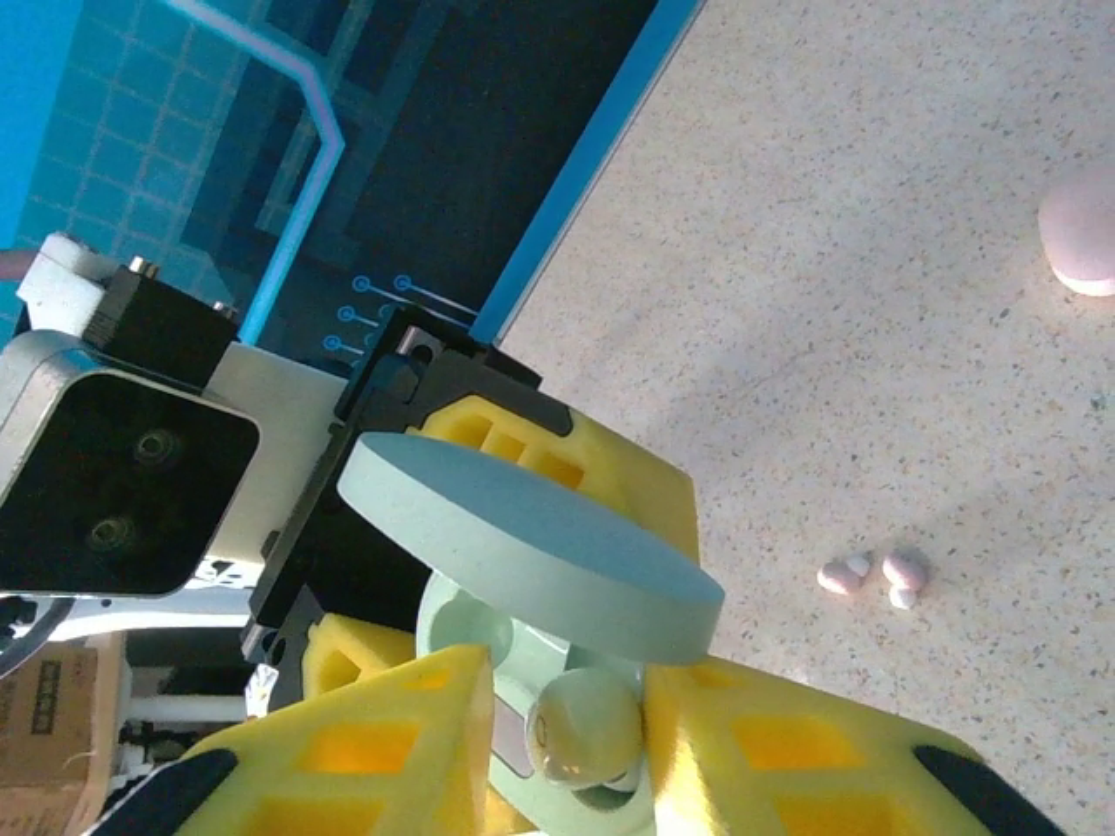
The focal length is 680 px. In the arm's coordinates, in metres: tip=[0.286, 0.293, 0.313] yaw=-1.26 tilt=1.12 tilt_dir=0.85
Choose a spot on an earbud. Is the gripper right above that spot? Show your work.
Earbud: at (586, 718)
Spot straight below the gripper: (570, 678)
Error right in the picture ≈ 0.004 m
Error up in the picture ≈ -0.006 m
Picture right, in the arm's axes = (cos(yaw), sin(yaw)) = (cos(-1.26), sin(-1.26)) = (0.306, -0.952)
Picture up, in the arm's axes = (-sin(yaw), cos(yaw)) = (0.952, 0.306)
Move = error right * picture right + error up * picture up = 0.004 * (0.306, -0.952) + (-0.006) * (0.952, 0.306) = (-0.004, -0.006) m
New position = tip + move = (0.286, 0.293) + (-0.004, -0.006) = (0.282, 0.287) m
Distance to move = sqrt((-0.004)^2 + (-0.006)^2) = 0.007 m
Lined up (within 0.02 m)? 0.007 < 0.02, so yes
